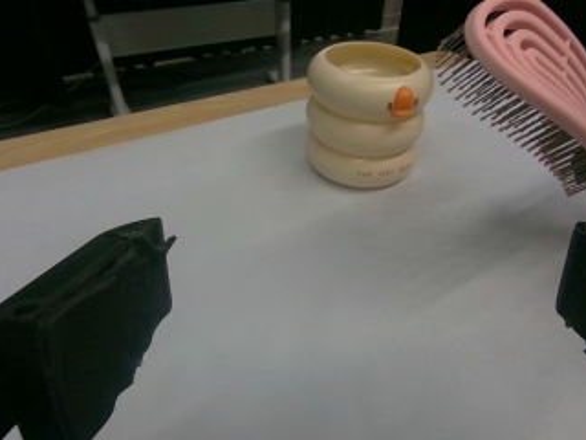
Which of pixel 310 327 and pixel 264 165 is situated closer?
pixel 310 327

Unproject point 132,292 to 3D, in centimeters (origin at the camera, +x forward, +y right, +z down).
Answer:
(7.6, -3.0, 1.3)

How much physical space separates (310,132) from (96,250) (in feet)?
0.965

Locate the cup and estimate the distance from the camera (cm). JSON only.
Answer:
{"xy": [368, 110], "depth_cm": 29.3}

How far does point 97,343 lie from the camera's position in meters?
0.067

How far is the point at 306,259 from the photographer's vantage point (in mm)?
287

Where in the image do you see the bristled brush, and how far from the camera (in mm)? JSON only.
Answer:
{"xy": [533, 74], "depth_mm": 160}

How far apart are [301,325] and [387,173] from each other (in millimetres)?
153

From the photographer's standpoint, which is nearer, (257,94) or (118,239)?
(118,239)

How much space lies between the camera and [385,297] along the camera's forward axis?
10.27 inches

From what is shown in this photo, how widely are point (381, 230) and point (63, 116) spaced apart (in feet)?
5.893

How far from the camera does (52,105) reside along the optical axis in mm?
1779

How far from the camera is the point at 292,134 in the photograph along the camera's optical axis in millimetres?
416

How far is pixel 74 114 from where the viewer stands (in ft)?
5.683

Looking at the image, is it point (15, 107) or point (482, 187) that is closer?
point (482, 187)

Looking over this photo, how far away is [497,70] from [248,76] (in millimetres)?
2014

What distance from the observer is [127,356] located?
75mm

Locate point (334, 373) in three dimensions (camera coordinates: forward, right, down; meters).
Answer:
(0.223, 0.024, 0.086)

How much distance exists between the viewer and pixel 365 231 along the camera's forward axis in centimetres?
30.9
